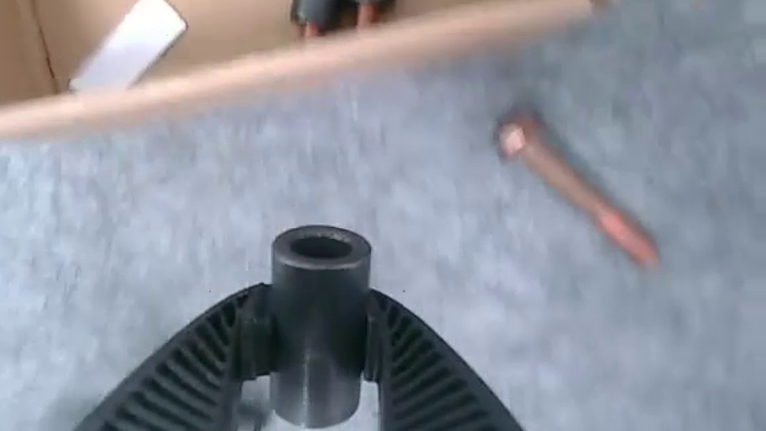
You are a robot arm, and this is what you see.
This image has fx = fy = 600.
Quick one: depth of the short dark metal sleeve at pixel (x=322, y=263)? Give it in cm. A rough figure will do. 11 cm
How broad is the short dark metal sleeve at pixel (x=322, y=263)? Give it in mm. 18 mm
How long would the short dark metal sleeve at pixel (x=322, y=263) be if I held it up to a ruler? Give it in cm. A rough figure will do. 4 cm
